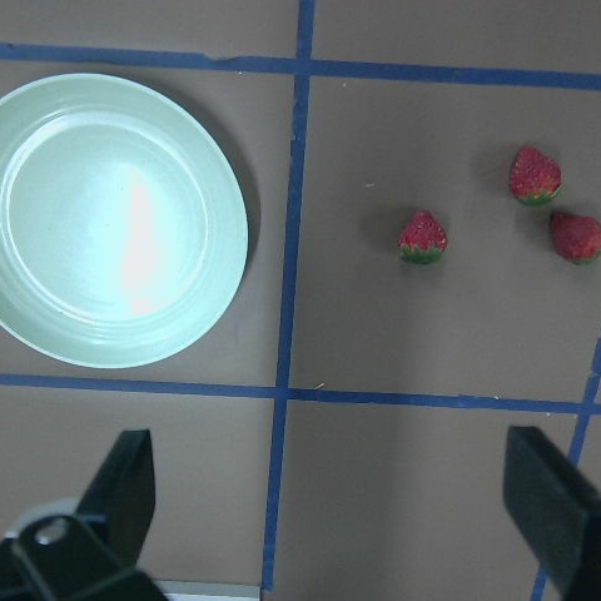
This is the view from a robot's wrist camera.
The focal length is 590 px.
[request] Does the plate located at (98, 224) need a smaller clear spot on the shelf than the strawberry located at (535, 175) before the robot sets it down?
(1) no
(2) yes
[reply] (1) no
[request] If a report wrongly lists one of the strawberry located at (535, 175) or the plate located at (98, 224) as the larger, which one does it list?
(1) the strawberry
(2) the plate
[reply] (1) the strawberry
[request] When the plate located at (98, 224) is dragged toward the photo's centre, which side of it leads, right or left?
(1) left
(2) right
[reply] (2) right
